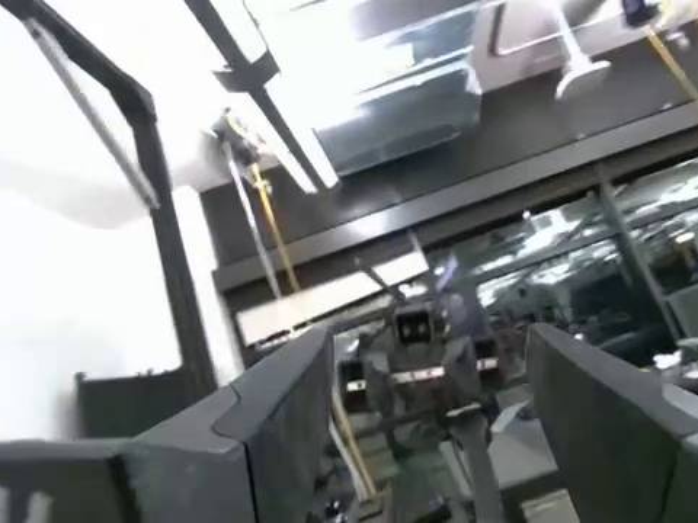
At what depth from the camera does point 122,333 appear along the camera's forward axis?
11.383 ft

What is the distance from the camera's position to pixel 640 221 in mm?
3621

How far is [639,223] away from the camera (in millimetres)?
3623

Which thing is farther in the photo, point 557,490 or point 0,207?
point 0,207

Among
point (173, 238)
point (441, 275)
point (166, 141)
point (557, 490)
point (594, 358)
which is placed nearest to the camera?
point (594, 358)

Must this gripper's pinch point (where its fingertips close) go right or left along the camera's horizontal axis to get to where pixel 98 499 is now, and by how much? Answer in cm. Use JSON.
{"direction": "left", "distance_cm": 4.0}

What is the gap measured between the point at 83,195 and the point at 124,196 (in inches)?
10.55

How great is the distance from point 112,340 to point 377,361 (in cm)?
331.7

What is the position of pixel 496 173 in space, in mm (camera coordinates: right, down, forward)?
(1181, -702, 3674)

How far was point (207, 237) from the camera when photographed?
4237 millimetres

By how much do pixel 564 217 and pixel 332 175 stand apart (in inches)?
86.23

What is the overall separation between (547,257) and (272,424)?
13.236 feet

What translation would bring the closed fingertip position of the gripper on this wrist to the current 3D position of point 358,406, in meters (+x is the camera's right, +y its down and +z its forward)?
(-0.008, 0.148, 0.437)

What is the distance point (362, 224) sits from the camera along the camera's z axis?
12.544 ft

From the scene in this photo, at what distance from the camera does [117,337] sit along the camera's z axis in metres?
3.430

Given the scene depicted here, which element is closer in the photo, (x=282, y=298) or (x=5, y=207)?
(x=5, y=207)

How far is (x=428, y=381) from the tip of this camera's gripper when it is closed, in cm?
44.8

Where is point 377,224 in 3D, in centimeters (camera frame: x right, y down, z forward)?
(23.8, -29.9, 380.7)

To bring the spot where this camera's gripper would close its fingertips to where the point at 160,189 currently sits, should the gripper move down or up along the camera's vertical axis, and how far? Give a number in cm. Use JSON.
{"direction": "up", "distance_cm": 14.2}

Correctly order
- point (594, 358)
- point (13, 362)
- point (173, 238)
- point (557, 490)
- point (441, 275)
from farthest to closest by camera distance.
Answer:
point (441, 275) → point (13, 362) → point (557, 490) → point (173, 238) → point (594, 358)

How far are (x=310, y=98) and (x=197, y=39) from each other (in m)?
1.291

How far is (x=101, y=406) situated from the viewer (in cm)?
310.1

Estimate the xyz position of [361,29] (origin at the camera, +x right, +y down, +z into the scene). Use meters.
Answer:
(0.063, -1.110, 2.255)

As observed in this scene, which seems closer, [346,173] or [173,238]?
[173,238]

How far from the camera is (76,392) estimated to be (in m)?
3.092

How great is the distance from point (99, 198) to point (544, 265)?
3.476m

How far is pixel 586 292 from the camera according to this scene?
11.972 ft
